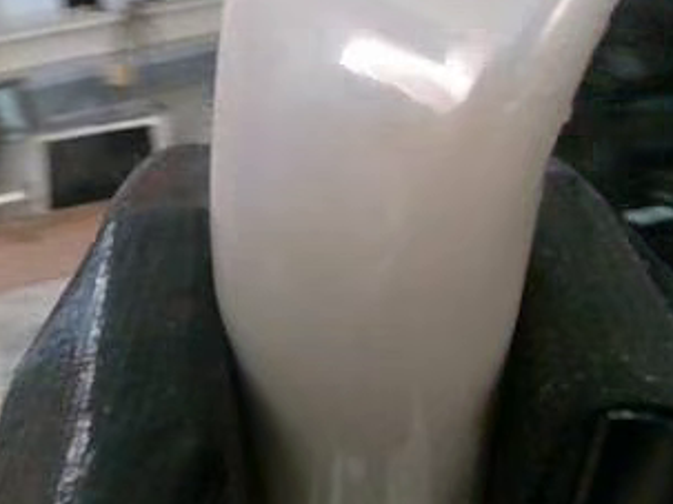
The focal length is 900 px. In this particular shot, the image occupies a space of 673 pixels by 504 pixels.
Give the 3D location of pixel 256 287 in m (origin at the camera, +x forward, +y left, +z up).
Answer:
(0.060, 0.005, -0.002)

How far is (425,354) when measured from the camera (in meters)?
0.061

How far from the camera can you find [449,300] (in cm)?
5.9

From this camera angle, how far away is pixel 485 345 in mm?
63

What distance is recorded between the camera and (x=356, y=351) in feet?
0.198

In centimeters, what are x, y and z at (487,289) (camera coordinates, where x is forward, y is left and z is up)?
(6.0, -1.0, -0.2)

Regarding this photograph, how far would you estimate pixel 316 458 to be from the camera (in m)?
0.066

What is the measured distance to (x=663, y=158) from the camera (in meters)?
1.007

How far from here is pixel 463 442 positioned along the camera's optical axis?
0.067 metres

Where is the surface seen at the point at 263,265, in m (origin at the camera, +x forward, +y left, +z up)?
(0.059, 0.005, -0.001)

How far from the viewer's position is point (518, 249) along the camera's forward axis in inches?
2.37

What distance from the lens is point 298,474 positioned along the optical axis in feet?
0.219
